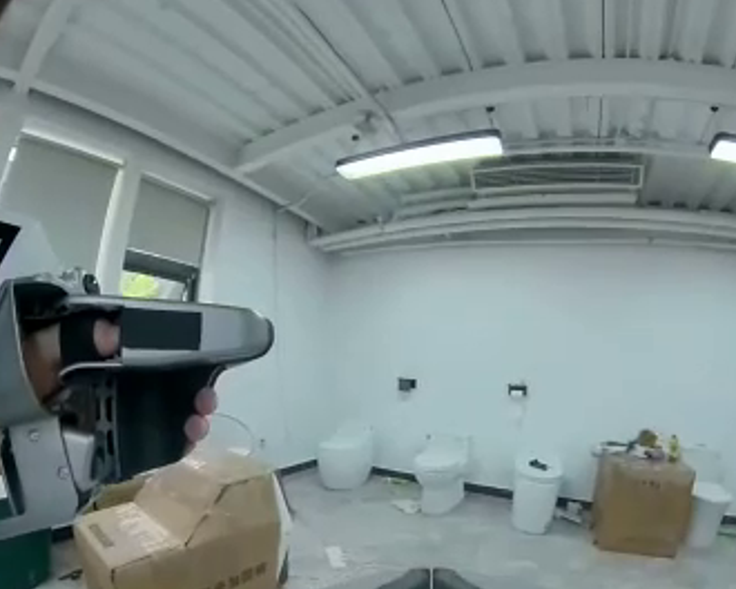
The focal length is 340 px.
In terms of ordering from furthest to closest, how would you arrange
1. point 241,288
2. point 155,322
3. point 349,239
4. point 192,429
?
point 349,239 > point 241,288 > point 192,429 > point 155,322

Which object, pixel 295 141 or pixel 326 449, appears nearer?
pixel 295 141

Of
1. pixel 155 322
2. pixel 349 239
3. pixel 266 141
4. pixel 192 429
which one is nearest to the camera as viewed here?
pixel 155 322

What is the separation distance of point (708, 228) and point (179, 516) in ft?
12.371

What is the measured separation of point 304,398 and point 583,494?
2.961m

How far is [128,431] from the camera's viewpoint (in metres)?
0.161

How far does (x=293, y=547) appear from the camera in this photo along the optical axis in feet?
5.542

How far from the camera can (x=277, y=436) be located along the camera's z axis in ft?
10.404

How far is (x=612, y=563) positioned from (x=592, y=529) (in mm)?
531

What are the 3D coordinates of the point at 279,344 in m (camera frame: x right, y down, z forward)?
(-0.881, 0.470, 3.371)

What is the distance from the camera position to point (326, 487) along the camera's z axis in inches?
111.20

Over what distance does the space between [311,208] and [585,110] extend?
250.5cm

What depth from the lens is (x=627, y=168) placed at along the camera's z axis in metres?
1.968

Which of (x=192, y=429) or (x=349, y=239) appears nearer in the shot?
(x=192, y=429)

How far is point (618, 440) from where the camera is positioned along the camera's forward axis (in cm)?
211.7

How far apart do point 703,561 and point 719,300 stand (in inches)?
84.09

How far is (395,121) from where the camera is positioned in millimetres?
2150

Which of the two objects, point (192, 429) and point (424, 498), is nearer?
point (192, 429)

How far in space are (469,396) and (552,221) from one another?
170.2 centimetres

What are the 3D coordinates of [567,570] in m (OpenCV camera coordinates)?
(1.116, 1.517, 1.247)

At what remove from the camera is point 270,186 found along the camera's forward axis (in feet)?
10.163

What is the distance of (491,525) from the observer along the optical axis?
6.324 feet

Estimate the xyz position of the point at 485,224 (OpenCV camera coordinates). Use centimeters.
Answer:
(97.0, -63.5, 285.4)
